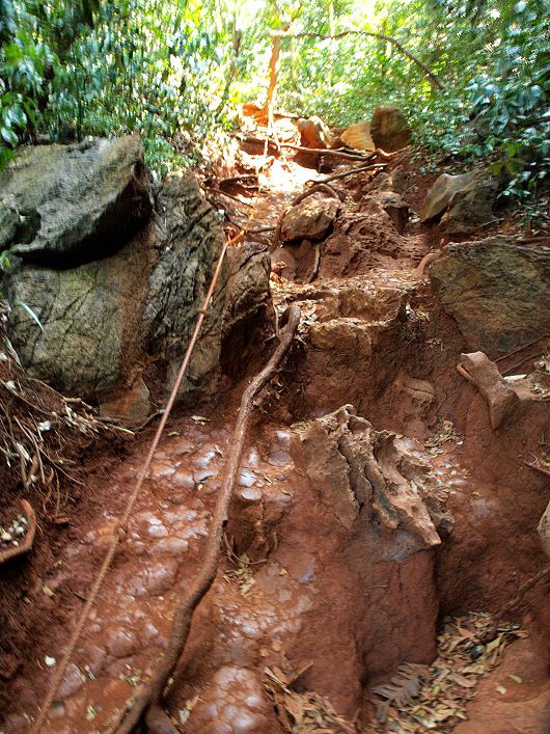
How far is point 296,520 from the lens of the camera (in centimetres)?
268

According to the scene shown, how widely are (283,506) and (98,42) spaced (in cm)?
379

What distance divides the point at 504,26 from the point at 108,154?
3.50m

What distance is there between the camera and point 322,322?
4.02 m

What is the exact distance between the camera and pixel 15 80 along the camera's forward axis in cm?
311

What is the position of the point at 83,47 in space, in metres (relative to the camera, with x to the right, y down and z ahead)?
(-1.46, -2.44, 3.61)

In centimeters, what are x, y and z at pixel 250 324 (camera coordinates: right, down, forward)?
(-19, -32, 361)

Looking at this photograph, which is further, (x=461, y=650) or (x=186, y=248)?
(x=186, y=248)

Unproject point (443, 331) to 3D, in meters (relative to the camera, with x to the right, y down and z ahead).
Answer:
(1.36, -0.28, 3.81)

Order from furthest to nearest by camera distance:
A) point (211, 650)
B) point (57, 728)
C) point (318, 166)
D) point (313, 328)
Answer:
point (318, 166) → point (313, 328) → point (211, 650) → point (57, 728)

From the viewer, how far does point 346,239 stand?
5309 millimetres

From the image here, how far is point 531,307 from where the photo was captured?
3.45 m

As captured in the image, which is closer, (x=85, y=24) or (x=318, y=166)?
(x=85, y=24)

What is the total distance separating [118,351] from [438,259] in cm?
258

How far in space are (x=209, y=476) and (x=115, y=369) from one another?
0.93 metres

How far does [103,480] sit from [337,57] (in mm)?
9723

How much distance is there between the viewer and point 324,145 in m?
9.27

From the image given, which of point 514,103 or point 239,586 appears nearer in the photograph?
point 239,586

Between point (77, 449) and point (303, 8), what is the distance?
9.46 metres

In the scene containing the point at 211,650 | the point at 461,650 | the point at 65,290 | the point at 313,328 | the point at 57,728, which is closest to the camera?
the point at 57,728

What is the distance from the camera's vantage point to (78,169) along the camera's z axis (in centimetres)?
331

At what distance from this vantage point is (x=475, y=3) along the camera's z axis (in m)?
5.45

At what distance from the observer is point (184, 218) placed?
3648 mm
